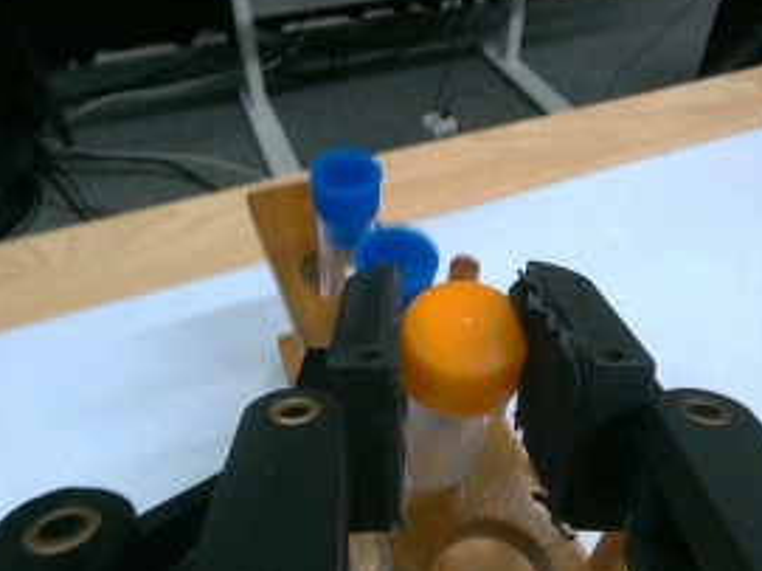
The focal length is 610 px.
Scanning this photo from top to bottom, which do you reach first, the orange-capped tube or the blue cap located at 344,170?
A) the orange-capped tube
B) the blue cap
B)
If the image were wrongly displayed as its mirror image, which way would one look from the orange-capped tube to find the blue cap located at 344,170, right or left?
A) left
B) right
B)
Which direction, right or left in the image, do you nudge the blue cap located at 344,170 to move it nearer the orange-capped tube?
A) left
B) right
B)
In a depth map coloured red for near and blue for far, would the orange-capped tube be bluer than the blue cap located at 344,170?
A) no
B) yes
A)
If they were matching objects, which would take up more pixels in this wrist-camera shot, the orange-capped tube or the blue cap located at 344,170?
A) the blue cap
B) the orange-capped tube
B)
